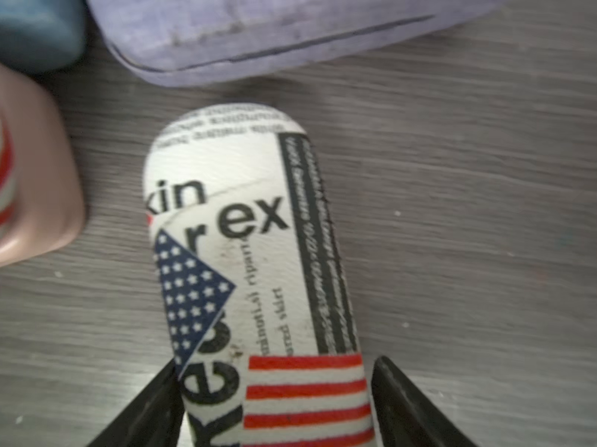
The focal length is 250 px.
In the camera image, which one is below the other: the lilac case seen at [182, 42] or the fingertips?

The fingertips appear below the lilac case seen at [182, 42] in the camera image.

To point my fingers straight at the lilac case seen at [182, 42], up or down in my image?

Up from the camera's view.

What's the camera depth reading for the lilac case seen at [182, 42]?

Close to 3.0 in.

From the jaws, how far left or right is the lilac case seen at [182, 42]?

Approximately 1.3 in to the left.

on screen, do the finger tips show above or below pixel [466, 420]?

In the photo, the finger tips are above pixel [466, 420].

